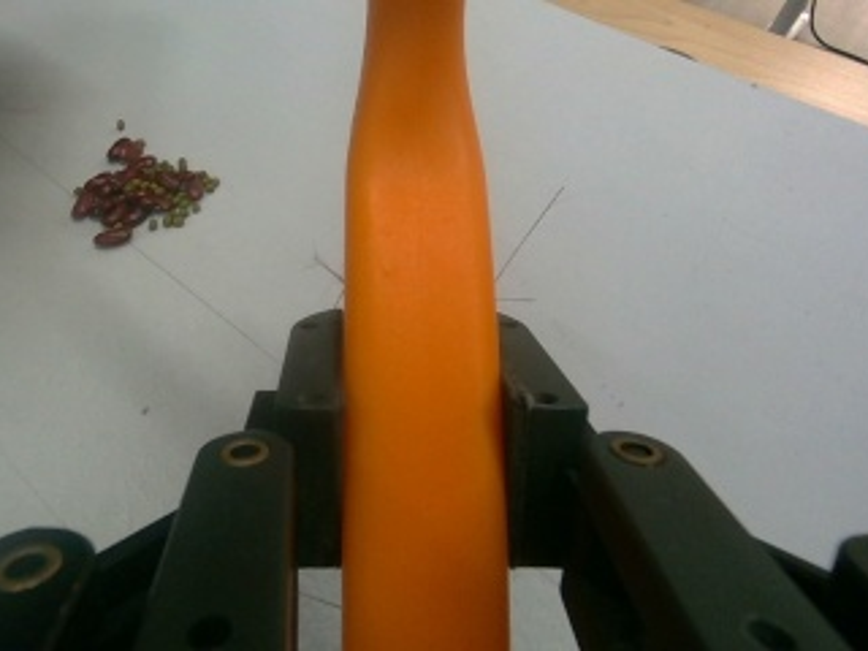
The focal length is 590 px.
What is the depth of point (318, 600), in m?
0.186
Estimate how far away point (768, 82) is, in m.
0.360
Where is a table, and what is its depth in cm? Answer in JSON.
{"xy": [50, 408], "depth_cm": 22.1}
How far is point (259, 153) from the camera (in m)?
0.297
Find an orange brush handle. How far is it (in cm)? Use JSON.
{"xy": [419, 272], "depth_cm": 9.0}
